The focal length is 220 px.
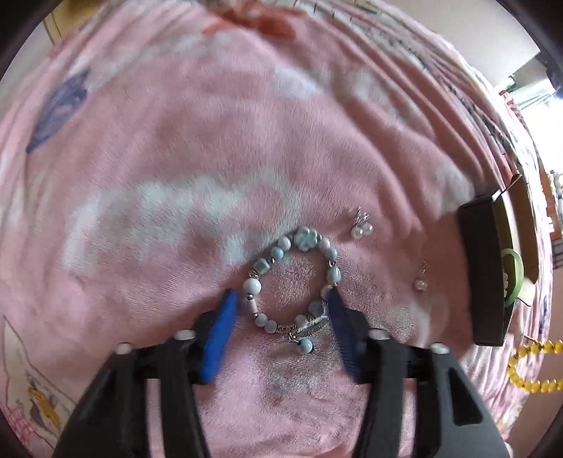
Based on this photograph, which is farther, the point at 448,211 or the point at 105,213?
the point at 448,211

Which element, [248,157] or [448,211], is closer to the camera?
[248,157]

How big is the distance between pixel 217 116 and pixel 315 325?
5.88 inches

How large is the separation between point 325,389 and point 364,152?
17.2 cm

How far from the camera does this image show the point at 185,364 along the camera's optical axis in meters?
0.061

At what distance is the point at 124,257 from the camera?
0.342 ft

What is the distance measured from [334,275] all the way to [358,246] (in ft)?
0.087

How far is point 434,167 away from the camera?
157 millimetres

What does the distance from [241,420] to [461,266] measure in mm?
225

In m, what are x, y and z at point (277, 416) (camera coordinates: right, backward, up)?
(-0.002, -0.113, -0.119)

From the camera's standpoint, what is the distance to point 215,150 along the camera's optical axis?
121 mm

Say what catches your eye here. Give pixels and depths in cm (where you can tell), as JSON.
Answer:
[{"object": "pink blanket", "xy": [176, 159], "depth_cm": 11.6}, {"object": "pale blue bead bracelet", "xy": [293, 281]}]

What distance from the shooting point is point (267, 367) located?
11.6 centimetres

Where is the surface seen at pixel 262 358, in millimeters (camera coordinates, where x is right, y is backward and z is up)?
(-10, -116, -69)

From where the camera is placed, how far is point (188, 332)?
0.252 ft

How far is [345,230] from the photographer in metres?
0.135

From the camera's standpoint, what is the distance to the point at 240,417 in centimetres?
10.7
